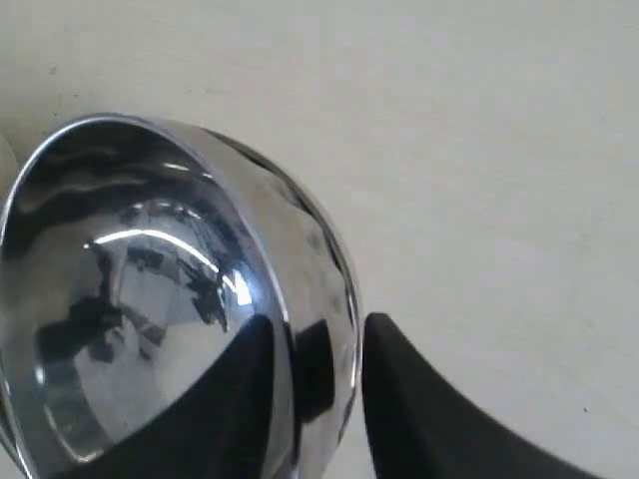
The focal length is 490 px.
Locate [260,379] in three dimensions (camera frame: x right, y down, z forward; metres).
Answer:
(-0.011, 0.030, 0.094)

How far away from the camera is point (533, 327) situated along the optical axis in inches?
7.81

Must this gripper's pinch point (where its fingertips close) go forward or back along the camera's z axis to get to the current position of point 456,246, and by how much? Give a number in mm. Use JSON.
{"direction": "forward", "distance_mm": 84}

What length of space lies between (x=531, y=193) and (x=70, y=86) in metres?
0.215

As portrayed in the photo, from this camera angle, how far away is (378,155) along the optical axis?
8.25 inches

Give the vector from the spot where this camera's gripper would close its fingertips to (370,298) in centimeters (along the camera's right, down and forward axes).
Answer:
(2.3, 0.2, 9.1)

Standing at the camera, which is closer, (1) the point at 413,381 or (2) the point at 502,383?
(1) the point at 413,381

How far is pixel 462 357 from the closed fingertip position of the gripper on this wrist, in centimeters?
10.6

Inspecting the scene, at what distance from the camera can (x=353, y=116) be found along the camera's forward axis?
8.33 inches

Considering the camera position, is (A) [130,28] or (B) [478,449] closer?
(B) [478,449]

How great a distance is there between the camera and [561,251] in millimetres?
196

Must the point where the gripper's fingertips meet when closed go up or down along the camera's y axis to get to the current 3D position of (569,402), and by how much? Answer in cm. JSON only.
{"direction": "down", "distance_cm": 4.1}

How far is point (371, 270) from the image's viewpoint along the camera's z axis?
211mm

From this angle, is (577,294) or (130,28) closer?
(577,294)

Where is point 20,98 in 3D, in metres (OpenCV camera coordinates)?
(-0.146, -0.059, 0.244)

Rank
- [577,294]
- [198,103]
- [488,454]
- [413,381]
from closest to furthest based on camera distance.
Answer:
[488,454], [413,381], [577,294], [198,103]

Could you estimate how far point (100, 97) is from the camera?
0.235 m

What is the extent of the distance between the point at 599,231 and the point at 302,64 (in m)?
0.139

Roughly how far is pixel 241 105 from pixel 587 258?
0.158 meters

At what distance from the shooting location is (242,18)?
0.221 metres

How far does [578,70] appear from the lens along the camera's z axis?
193mm

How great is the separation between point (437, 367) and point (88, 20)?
0.739 ft

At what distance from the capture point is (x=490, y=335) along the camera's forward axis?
0.662ft

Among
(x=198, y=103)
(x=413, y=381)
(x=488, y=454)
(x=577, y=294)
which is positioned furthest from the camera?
(x=198, y=103)

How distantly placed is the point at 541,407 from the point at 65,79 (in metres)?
0.258

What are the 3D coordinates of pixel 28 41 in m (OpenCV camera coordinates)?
(-0.142, -0.087, 0.243)

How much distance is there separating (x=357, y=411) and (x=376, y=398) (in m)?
0.126
